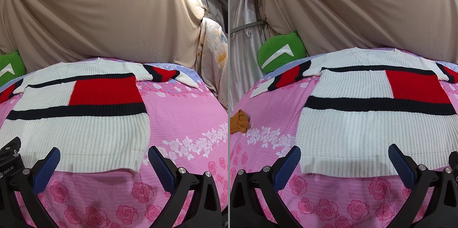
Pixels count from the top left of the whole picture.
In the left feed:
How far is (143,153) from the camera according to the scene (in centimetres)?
17.4

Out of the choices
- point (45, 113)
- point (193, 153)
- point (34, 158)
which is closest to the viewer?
point (34, 158)

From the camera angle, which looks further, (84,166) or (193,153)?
(193,153)

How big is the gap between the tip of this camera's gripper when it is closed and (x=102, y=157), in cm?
6.3

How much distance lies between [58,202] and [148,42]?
2.461ft

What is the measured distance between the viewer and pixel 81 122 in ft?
0.77

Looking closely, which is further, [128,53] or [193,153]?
[128,53]

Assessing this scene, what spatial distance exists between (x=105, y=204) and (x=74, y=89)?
35.1 cm

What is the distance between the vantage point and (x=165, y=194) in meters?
0.14

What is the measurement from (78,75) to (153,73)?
1.106 ft

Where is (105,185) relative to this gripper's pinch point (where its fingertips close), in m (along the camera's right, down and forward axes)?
(-0.002, 0.075, 0.022)

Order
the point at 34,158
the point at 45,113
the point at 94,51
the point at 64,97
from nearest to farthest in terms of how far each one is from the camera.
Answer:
the point at 34,158, the point at 45,113, the point at 64,97, the point at 94,51

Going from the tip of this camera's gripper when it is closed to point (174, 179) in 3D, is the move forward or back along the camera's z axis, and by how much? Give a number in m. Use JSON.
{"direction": "back", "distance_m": 0.067}

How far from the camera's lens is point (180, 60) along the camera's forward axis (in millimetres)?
558

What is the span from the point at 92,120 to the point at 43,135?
4.72 inches

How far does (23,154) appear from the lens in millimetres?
161

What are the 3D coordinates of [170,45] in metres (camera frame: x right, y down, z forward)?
(0.364, -0.433, 0.518)

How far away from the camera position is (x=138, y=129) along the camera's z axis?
21.3cm

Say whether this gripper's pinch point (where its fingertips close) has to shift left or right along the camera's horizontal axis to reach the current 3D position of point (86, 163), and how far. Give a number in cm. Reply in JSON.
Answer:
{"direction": "left", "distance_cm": 3.8}

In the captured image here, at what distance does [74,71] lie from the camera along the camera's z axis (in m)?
0.47

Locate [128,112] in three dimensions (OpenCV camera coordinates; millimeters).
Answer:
(36, -3, 261)

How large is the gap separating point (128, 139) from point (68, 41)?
614 millimetres

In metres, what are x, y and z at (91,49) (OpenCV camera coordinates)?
(-0.124, -0.374, 0.543)

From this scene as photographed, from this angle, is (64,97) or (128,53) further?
(128,53)

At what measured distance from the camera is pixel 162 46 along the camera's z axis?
530 mm

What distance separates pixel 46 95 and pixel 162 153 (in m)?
0.40

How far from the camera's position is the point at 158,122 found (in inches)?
10.28
